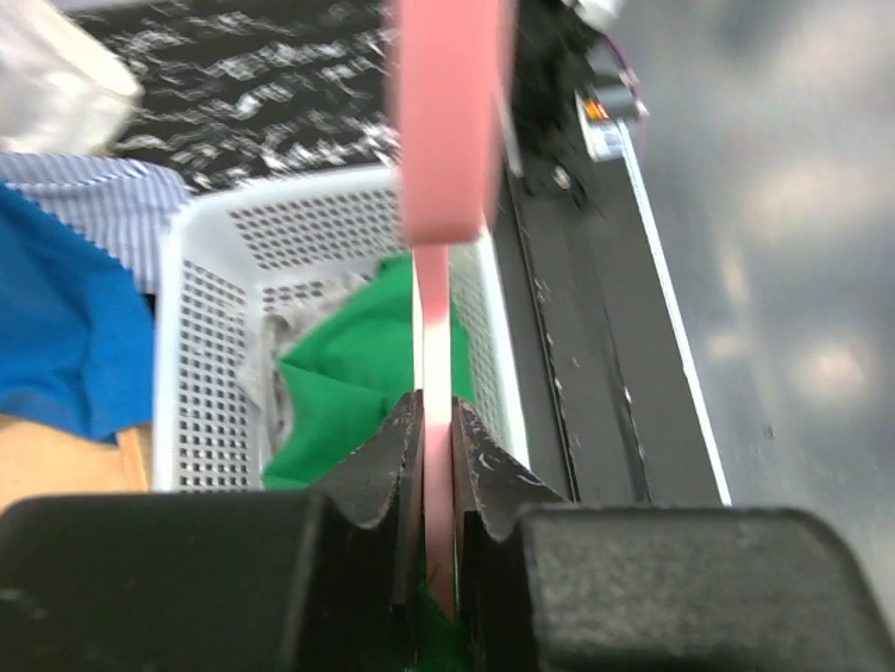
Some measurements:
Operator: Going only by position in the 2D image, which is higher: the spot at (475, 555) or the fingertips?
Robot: The fingertips.
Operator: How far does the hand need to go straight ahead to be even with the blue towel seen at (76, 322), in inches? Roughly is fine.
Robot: 9 in.
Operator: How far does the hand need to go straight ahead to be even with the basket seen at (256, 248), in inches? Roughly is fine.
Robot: 12 in.
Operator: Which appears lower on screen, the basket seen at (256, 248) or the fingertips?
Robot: The fingertips.
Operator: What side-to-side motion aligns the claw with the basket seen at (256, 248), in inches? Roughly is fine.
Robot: 7 in to the left.
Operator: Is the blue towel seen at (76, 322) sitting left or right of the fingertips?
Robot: Left.
